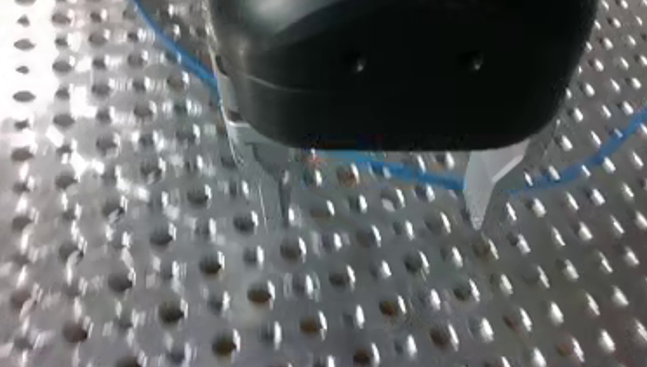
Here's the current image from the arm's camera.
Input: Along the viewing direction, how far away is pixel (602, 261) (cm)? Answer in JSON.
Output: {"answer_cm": 26.8}
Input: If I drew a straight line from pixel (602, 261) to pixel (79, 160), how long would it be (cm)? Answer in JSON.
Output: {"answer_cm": 26.8}
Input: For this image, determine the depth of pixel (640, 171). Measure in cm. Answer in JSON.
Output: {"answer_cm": 30.4}
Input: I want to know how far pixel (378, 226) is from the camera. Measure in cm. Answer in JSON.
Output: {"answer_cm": 26.7}
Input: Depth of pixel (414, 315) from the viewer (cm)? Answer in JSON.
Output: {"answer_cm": 24.1}
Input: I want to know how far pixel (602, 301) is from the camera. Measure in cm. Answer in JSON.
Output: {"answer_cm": 25.6}
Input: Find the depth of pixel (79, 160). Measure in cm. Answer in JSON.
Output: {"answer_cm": 26.4}
